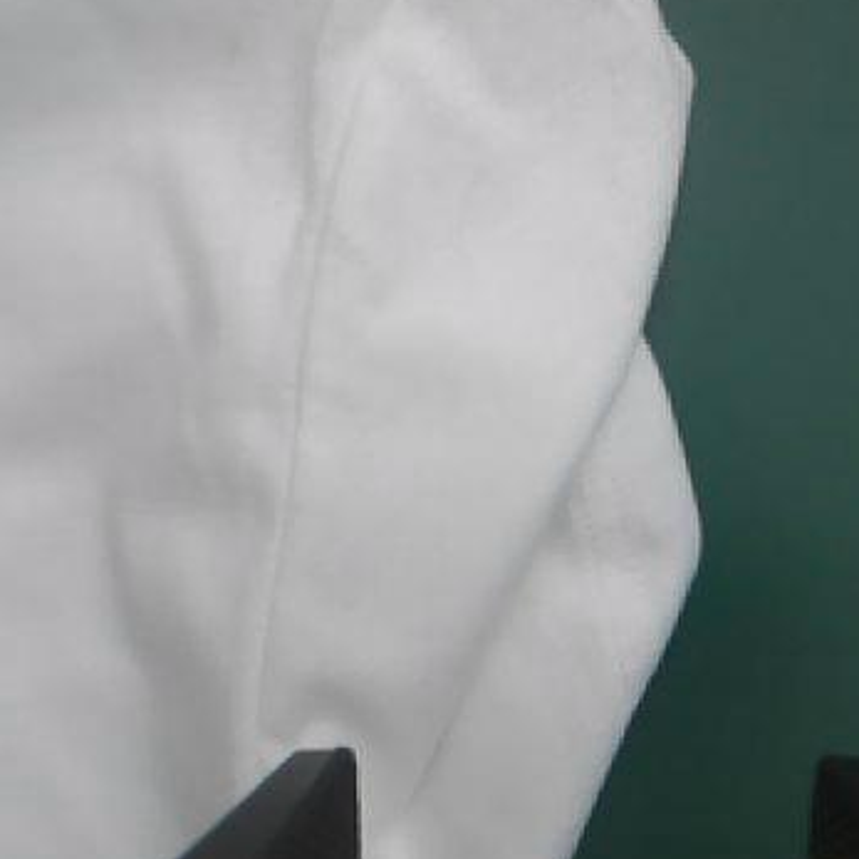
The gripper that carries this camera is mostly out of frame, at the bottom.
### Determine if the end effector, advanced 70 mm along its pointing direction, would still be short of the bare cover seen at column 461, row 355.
Yes

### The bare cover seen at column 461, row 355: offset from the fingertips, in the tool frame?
2 cm to the left; 3 cm up; 10 cm forward

